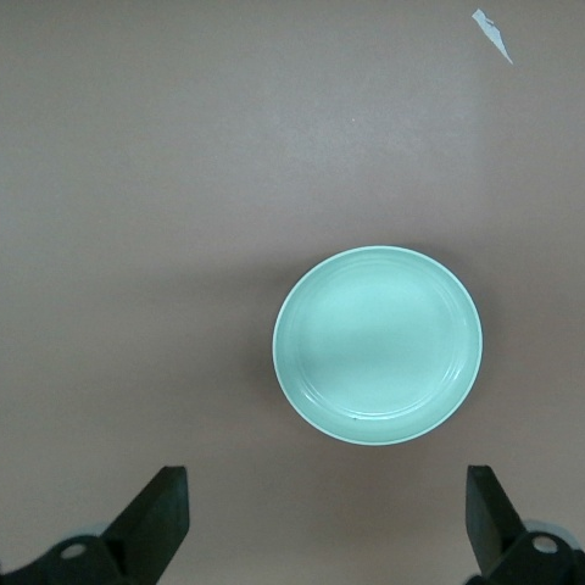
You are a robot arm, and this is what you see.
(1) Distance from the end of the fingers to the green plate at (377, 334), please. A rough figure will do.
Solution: 30 centimetres away.
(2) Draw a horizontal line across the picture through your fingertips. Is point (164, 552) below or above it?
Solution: Point (164, 552) appears below the fingertips in the picture.
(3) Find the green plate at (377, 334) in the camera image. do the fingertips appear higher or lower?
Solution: The fingertips are lower in the camera image.
